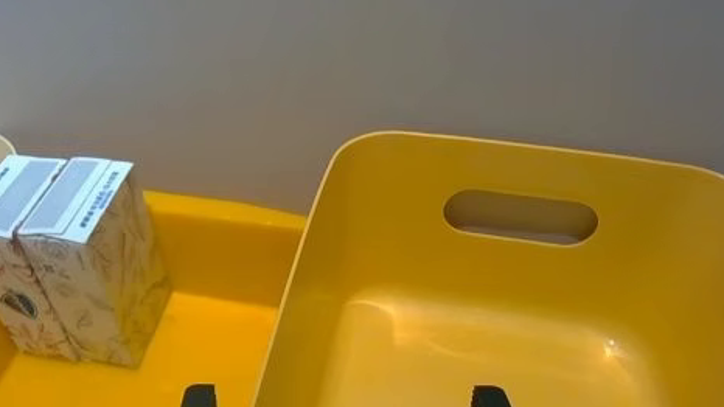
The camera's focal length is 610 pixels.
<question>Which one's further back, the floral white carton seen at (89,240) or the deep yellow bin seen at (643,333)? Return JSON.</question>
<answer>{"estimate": "deep yellow bin"}</answer>
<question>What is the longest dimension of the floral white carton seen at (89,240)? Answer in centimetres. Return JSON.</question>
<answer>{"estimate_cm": 10.9}</answer>
